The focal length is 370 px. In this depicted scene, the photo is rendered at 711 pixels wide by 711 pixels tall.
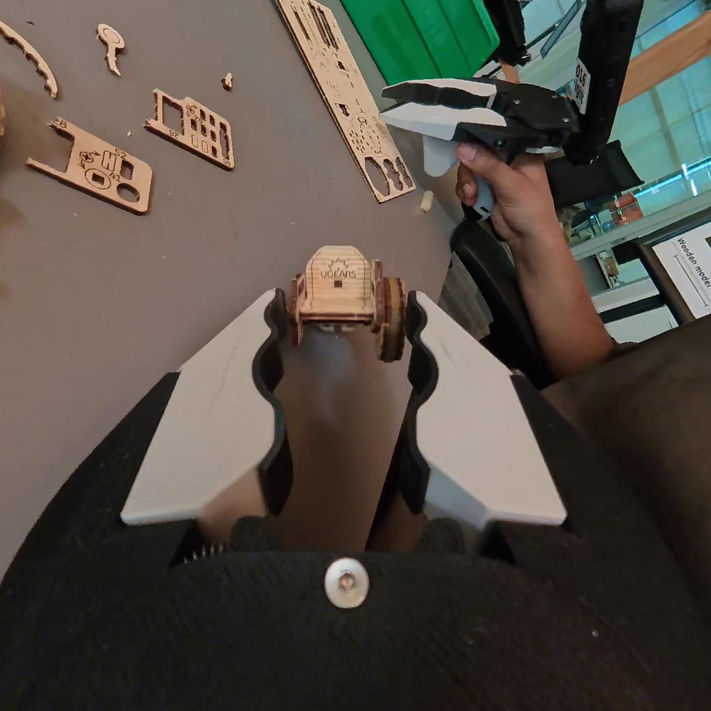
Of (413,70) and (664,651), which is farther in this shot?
(413,70)

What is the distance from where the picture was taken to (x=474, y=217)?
38.9cm

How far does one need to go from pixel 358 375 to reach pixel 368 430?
0.092ft

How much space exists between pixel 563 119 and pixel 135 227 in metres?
0.332

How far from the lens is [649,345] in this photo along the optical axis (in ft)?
1.036

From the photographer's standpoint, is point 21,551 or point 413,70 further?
point 413,70

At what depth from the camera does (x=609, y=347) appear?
0.391 metres

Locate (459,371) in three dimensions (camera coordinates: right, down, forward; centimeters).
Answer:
(2.6, 0.3, 9.4)

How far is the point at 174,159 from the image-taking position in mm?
144

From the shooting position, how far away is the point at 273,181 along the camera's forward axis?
189 millimetres

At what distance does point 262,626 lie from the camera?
49 mm

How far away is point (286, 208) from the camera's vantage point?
0.625ft

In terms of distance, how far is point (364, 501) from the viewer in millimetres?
174

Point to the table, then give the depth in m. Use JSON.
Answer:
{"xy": [28, 366], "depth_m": 0.094}

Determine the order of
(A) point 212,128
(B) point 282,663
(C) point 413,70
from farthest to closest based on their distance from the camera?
(C) point 413,70
(A) point 212,128
(B) point 282,663

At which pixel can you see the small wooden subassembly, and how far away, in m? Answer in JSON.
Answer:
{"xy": [343, 293], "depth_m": 0.144}

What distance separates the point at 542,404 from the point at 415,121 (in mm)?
287

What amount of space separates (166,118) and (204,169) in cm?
2.3

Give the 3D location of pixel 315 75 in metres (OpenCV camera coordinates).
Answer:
(-0.028, -0.198, 0.248)
